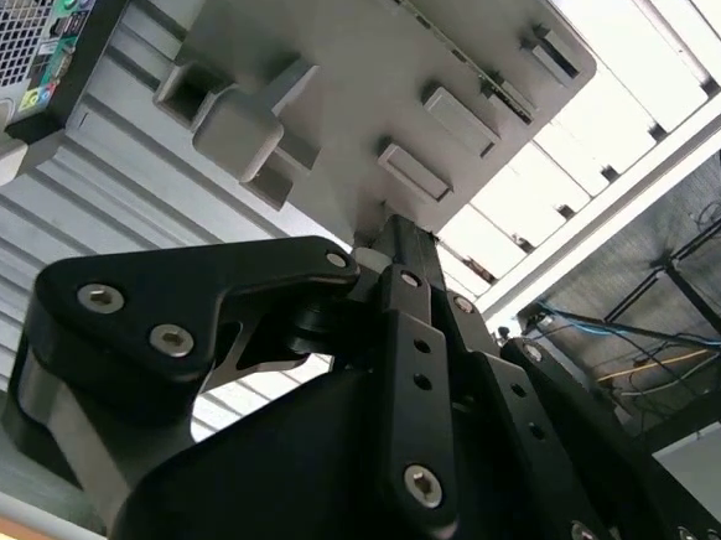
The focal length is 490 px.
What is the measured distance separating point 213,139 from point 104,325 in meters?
0.149

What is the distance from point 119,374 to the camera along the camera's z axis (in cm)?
7.0

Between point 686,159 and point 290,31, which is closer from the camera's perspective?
point 290,31

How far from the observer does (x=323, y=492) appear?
0.219ft

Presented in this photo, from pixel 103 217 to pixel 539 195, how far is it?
1.111ft

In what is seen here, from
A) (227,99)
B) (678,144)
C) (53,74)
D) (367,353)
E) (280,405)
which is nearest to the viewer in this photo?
(280,405)

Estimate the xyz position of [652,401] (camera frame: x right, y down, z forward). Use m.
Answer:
(0.918, 0.415, 1.509)

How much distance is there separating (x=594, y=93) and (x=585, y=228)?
0.337 feet

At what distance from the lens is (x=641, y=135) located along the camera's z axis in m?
0.333

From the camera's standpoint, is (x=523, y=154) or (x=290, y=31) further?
(x=523, y=154)

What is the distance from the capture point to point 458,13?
0.296 metres

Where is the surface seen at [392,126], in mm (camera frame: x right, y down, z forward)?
(22, -97, 334)

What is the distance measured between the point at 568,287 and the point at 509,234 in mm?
1084

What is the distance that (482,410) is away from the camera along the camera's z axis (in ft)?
0.314

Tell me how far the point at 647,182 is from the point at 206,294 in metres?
0.361

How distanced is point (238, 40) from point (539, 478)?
0.316m

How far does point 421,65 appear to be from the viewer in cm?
31.2

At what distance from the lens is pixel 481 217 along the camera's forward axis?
37.3 centimetres

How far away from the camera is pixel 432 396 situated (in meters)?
0.084

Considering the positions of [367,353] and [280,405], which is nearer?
[280,405]

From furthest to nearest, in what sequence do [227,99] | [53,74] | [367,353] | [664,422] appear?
[664,422] → [53,74] → [227,99] → [367,353]

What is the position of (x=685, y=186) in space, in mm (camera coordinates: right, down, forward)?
(809, -208, 1189)

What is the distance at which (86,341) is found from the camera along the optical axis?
0.070 m
